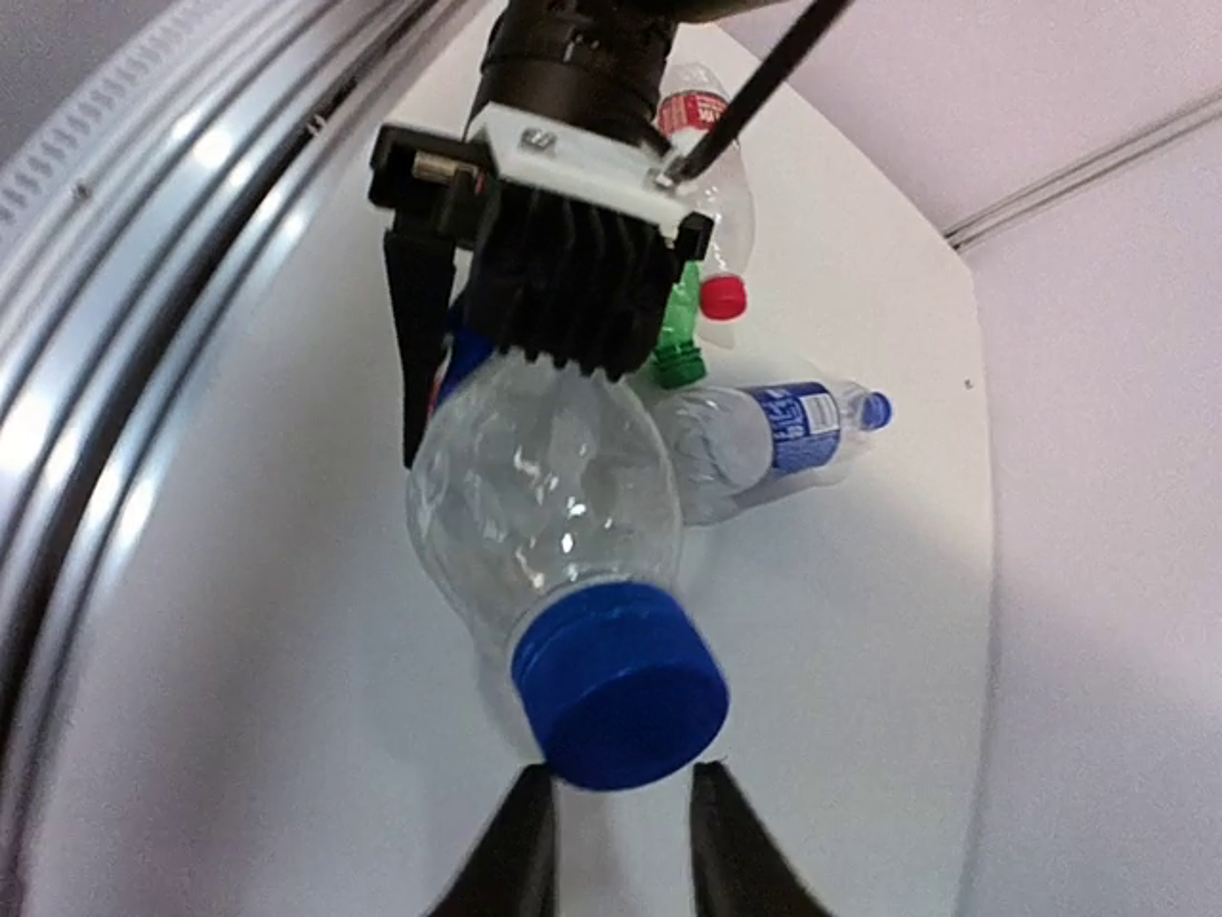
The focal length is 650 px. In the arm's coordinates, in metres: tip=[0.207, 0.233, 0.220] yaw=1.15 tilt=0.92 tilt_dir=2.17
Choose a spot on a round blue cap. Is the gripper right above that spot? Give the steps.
Round blue cap: pixel (619, 690)
Going straight down, the gripper lands at: (351, 702)
Gap right in the picture: about -0.011 m, ignoring height (the point only appears right of the landing spot because of the viewpoint)
Gap up in the picture: about 0.018 m
Picture right, in the arm's axes = (cos(yaw), sin(yaw)) = (cos(1.15), sin(1.15)) = (0.408, 0.913)
Picture up, in the arm's axes = (-sin(yaw), cos(yaw)) = (-0.913, 0.408)
Move = gap right * picture right + gap up * picture up = -0.011 * (0.408, 0.913) + 0.018 * (-0.913, 0.408) = (-0.021, -0.003) m
New position = tip + move = (0.207, 0.233) + (-0.021, -0.003) = (0.186, 0.230) m
Distance to move = sqrt((-0.021)^2 + (-0.003)^2) = 0.021 m
Lined up (within 0.02 m)? 0.021 >= 0.02, so no
